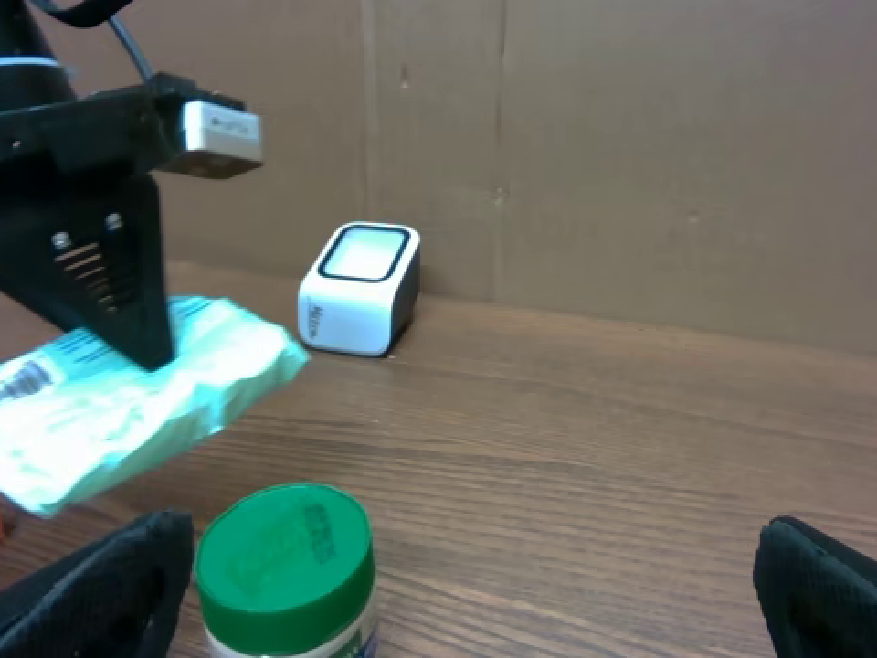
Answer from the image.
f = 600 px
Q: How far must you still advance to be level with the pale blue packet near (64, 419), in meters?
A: Around 0.103 m to go.
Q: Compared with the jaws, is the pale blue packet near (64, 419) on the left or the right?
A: Left, judging by the image.
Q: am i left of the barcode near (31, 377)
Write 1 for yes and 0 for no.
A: 0
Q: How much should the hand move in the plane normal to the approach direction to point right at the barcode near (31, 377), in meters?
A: You'd move 0.164 m left and 0.036 m down.
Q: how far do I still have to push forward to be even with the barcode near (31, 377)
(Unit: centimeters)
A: 11.6 cm along the approach axis.
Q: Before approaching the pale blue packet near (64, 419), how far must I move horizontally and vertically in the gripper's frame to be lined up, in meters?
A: Shift 0.146 m left and 0.045 m down.
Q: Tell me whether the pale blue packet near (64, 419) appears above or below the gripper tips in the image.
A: The pale blue packet near (64, 419) appears above the gripper tips in the image.
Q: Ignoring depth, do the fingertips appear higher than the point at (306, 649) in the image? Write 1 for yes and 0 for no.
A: 1.
